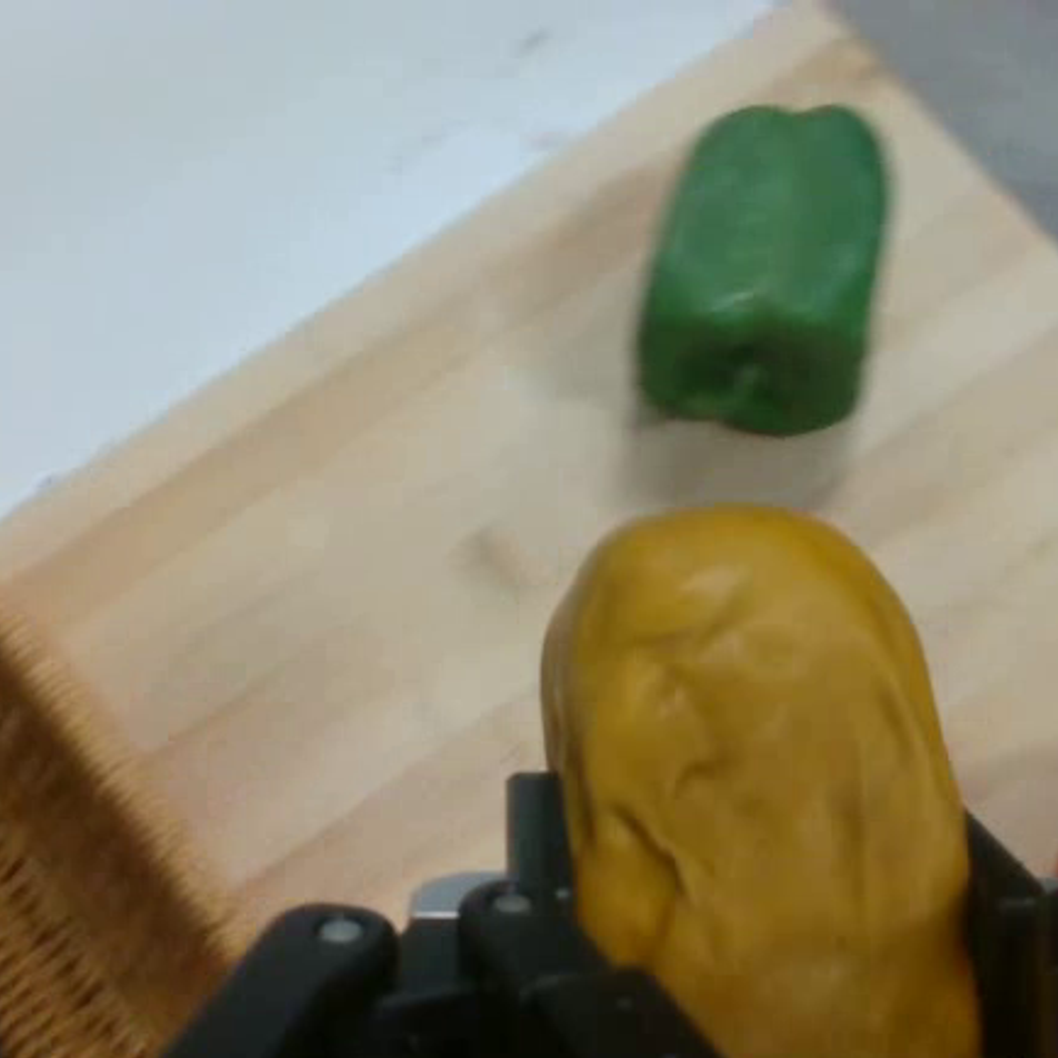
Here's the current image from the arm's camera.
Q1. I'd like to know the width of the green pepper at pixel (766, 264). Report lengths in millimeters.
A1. 59 mm.

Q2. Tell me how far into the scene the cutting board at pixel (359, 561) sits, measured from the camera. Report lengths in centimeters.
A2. 44.4 cm.

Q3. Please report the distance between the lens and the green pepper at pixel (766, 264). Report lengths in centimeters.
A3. 38.1 cm.

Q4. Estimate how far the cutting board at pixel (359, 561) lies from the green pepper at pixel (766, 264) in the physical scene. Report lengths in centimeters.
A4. 14.8 cm.

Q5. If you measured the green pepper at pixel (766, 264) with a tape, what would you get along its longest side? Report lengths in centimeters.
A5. 8.7 cm.

